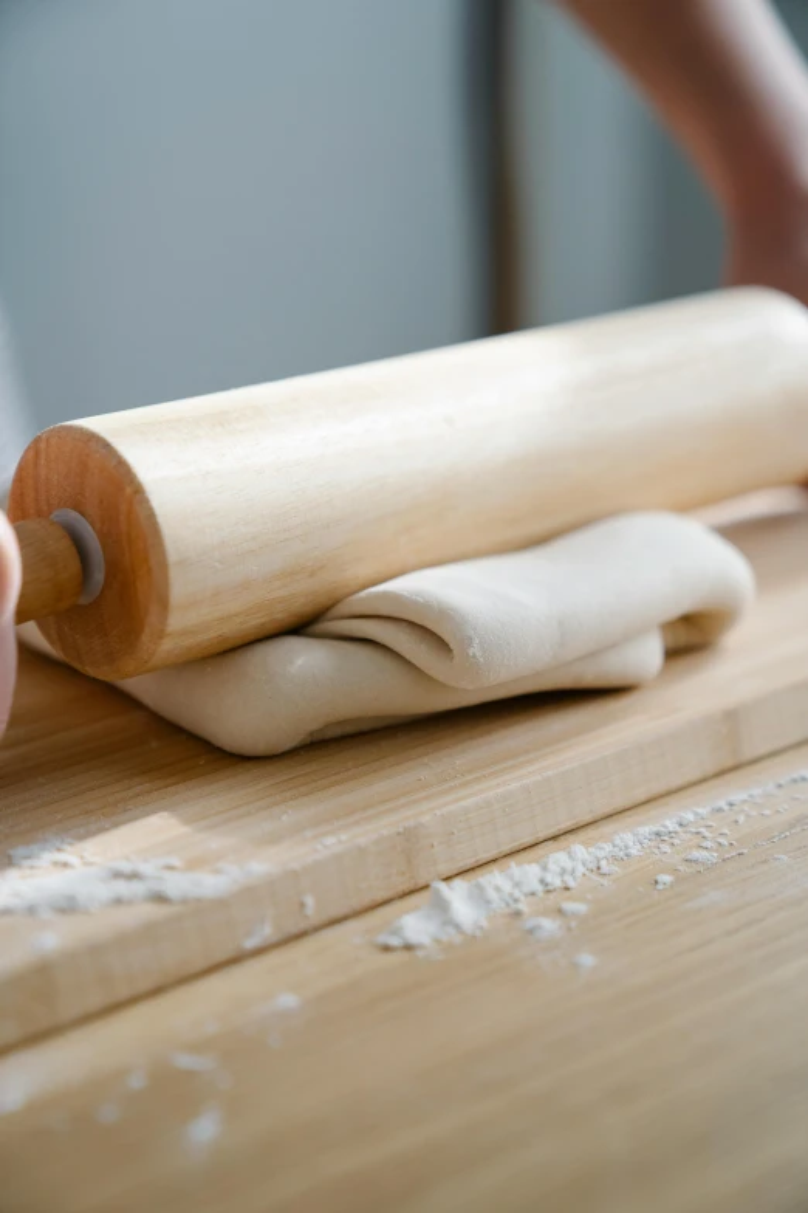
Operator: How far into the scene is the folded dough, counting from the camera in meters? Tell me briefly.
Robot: Maybe 0.548 m.
